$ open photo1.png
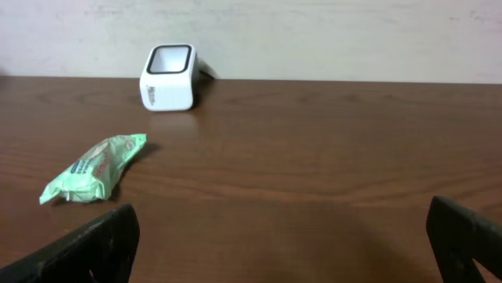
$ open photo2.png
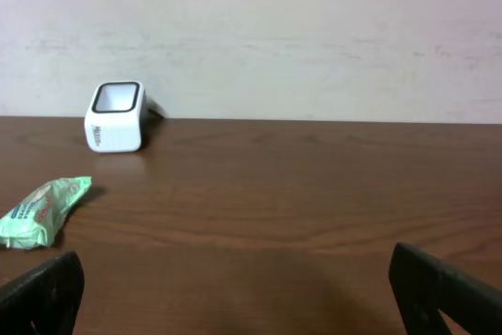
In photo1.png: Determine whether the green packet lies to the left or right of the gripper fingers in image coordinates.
Left.

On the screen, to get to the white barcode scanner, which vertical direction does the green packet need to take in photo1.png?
Up.

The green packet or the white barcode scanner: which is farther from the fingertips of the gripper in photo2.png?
The white barcode scanner.

